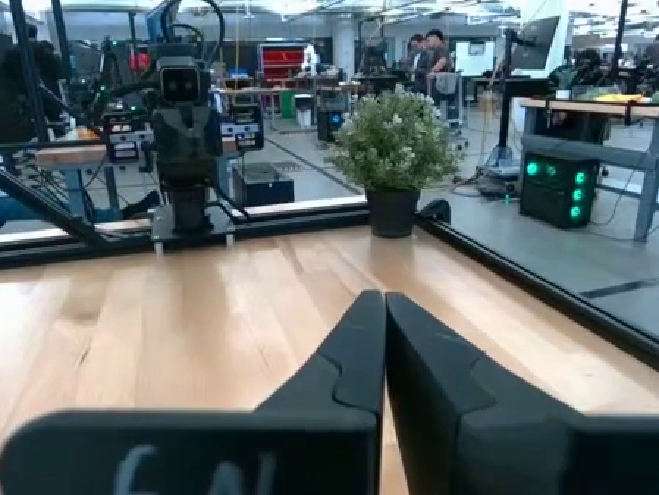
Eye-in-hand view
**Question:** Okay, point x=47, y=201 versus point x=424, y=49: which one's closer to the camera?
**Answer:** point x=47, y=201

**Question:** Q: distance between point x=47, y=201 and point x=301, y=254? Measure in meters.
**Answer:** 0.36

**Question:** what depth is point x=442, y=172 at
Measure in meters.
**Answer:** 0.65

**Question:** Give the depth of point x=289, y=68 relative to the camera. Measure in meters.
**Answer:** 4.12

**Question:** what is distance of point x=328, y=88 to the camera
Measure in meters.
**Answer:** 4.02

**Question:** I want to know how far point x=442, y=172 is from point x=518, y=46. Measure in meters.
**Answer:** 2.87

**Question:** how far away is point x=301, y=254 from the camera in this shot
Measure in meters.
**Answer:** 0.71

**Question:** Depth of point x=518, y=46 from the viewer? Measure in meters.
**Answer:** 3.04

